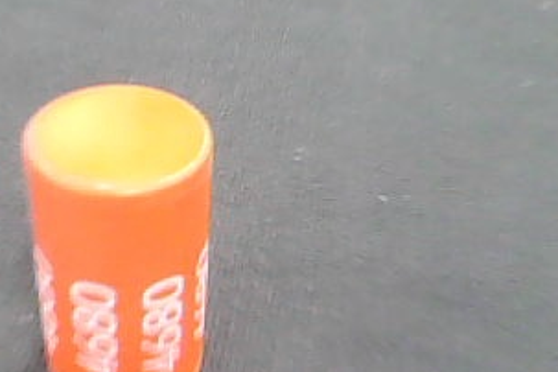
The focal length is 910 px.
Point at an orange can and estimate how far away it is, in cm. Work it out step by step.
Pixel: (116, 153)
Opposite edges: (34, 250), (207, 250)
Size in pixels = 207 - 34 = 173 px
Real size ≈ 4.1 cm
Depth = focal length * real size / size in pixels = 910 * 4.1 / 173 = 21.6 cm
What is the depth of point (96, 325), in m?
0.217
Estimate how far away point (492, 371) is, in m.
0.263
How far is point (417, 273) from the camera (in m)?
0.290
